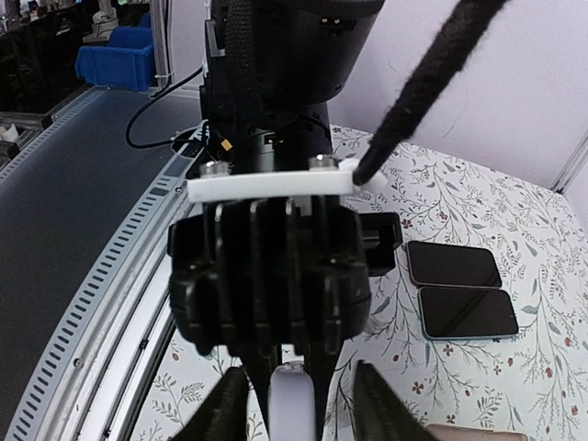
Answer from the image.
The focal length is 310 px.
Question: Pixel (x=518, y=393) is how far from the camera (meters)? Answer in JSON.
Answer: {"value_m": 0.271}

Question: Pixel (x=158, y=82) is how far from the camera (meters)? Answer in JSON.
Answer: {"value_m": 0.662}

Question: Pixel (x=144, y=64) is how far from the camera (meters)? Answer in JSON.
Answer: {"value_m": 0.601}

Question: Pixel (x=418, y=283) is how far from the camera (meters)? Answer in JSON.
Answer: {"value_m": 0.366}

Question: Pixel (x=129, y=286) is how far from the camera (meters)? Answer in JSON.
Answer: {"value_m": 0.325}

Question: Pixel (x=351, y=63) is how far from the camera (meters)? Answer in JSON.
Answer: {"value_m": 0.124}

